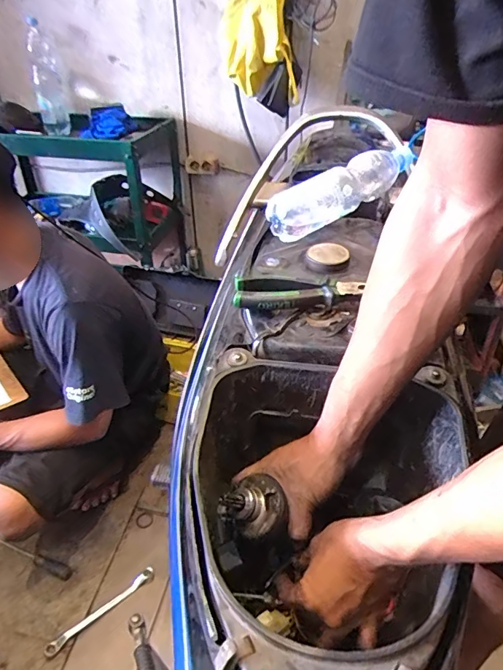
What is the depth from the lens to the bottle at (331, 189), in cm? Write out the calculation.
Opposite edges: (269, 226), (413, 154)
Actual size across the view ~ 23.2 cm
Apparent size = sqrt((413 - 269)**2 + (226 - 154)**2) = 161 px
Focal length ~ 440 px
Depth = focal length * actual size / apparent size = 440 * 23.2 / 161 = 63.4 cm
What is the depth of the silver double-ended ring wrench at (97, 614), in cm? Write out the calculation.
Opposite edges: (44, 656), (153, 570)
Actual size across the view ~ 30.5 cm
Apparent size = sqrt((153 - 44)**2 + (656 - 570)**2) = 139 px
Depth = focal length * actual size / apparent size = 440 * 30.5 / 139 = 96.5 cm
